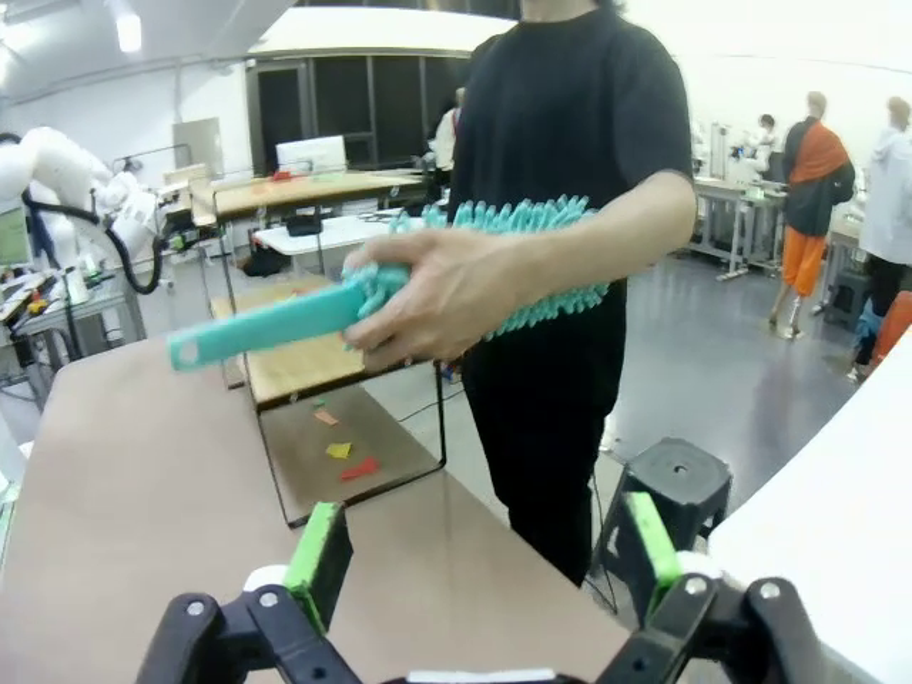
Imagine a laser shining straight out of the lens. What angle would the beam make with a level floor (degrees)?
25
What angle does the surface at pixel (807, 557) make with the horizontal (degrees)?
2
